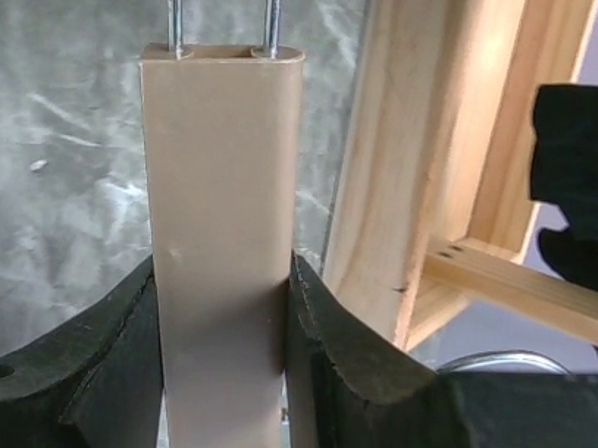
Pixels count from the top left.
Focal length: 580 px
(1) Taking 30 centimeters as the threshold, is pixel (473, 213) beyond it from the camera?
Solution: yes
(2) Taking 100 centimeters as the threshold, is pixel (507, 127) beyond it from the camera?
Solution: no
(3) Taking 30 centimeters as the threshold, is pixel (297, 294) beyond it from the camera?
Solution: no
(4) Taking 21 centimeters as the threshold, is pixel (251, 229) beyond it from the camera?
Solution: no
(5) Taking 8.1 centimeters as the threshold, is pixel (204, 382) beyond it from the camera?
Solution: yes
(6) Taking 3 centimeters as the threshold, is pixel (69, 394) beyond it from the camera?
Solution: yes
